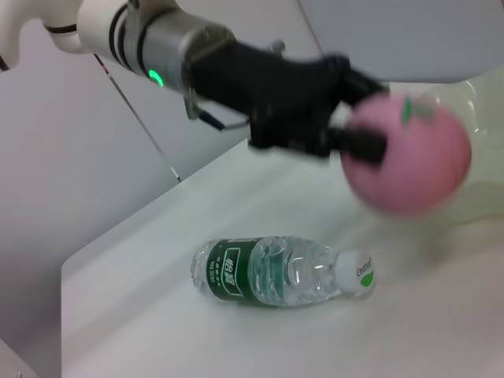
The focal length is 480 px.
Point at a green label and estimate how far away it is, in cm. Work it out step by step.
Pixel: (230, 255)
Opposite edges: (230, 300), (235, 240)
Apparent size = √((235 − 230)² + (300 − 240)²) = 60 px
Physical size ≈ 5.5 cm
Distance = focal length × physical size / apparent size = 480 × 5.5 / 60 = 44.0 cm
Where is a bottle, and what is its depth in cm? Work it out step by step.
Pixel: (277, 271)
Opposite edges: (283, 237), (283, 305)
Apparent size = 305 − 237 = 68 px
Physical size ≈ 5.7 cm
Distance = focal length × physical size / apparent size = 480 × 5.7 / 68 = 40.2 cm
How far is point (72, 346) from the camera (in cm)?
55.0
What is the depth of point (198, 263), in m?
0.45
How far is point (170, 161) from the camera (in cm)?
86.4
